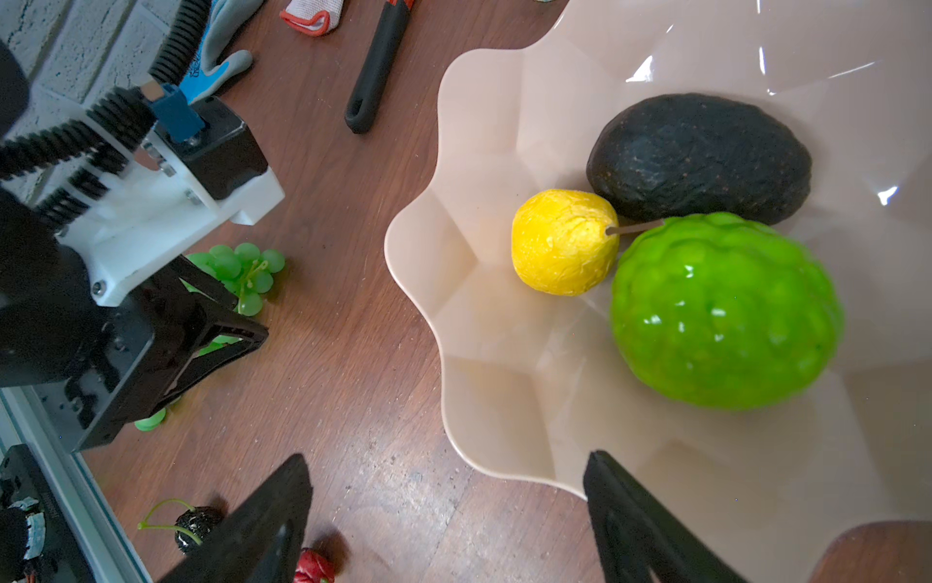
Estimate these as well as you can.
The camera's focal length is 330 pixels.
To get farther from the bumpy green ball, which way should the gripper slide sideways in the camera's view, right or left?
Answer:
Left
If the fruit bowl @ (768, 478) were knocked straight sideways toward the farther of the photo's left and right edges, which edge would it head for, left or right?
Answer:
Left
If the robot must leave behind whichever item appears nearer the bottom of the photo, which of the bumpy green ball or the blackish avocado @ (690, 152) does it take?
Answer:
The blackish avocado
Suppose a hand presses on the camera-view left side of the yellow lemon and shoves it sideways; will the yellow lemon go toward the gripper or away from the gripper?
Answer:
Away from the gripper
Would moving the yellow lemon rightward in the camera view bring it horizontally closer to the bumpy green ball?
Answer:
Yes
